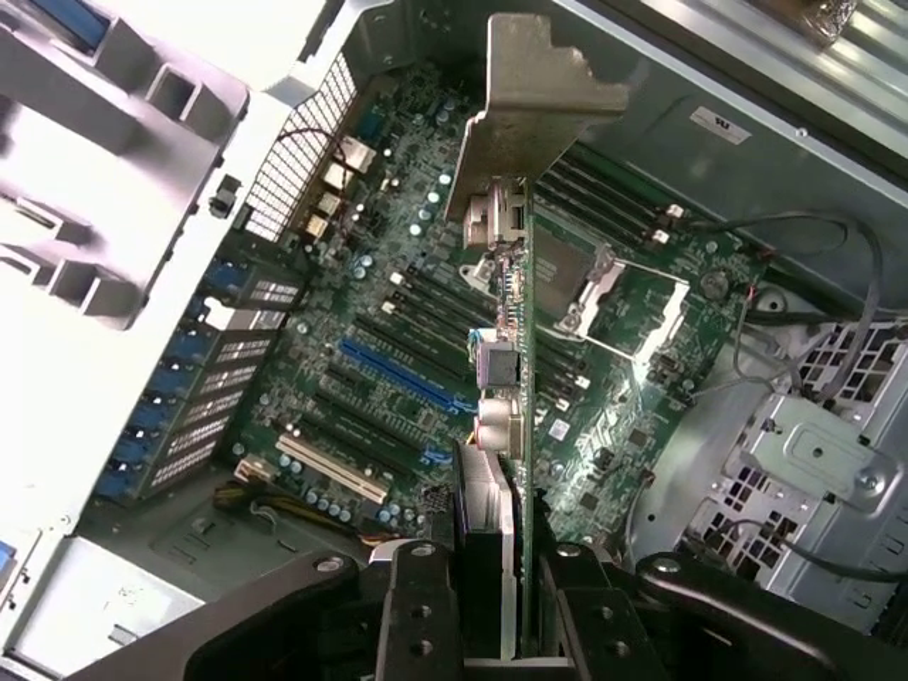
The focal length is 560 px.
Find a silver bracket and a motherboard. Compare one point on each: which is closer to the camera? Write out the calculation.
Silver bracket: at (544, 98), depth ≈ 9.9 cm
Motherboard: at (363, 397), depth ≈ 40.4 cm
Compare the depths: 9.9 < 40.4
Closer: silver bracket
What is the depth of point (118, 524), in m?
0.283
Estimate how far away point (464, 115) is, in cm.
39.6
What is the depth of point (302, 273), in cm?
39.0
